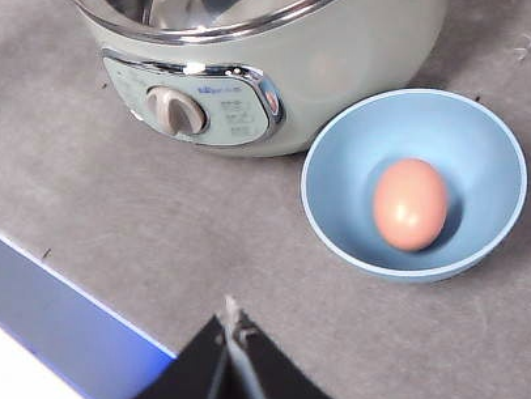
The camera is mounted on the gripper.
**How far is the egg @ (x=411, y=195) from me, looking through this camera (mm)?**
342 mm

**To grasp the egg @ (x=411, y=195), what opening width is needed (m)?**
0.04 m

